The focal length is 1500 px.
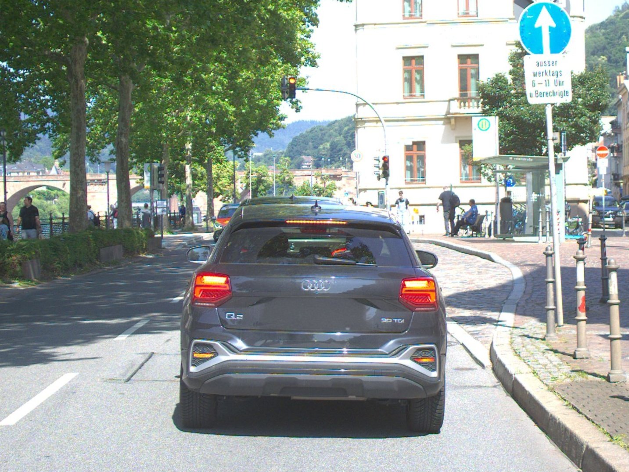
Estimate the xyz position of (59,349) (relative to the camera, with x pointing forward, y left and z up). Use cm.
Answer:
(1585, 269, -118)

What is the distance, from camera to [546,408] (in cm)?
1085

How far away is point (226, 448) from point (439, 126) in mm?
64592

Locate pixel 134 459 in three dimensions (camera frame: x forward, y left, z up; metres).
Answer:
(8.99, 1.07, -1.33)

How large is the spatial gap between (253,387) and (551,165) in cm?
3494

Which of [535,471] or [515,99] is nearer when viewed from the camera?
[535,471]

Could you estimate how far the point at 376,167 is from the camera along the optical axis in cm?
7350

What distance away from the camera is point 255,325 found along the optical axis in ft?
31.4

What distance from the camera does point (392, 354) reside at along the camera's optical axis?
9.45m

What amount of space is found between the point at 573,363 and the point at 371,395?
352cm

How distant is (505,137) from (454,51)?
2716cm

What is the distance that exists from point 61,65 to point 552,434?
36.9m

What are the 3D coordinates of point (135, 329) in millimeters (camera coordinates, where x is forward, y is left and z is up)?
(17681, 2099, -1098)

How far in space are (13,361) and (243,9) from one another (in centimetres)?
2959

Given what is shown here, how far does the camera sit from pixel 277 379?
941 centimetres

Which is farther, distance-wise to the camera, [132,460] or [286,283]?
[286,283]

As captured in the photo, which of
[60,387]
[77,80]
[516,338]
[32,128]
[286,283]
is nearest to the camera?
[286,283]

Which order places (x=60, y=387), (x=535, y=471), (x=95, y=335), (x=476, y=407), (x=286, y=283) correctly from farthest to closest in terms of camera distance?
1. (x=95, y=335)
2. (x=60, y=387)
3. (x=476, y=407)
4. (x=286, y=283)
5. (x=535, y=471)

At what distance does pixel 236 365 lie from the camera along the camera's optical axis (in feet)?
31.0

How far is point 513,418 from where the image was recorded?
11.0 meters

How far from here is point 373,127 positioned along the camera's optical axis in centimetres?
7397

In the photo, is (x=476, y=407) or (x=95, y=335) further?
(x=95, y=335)

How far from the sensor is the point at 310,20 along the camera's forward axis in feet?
159
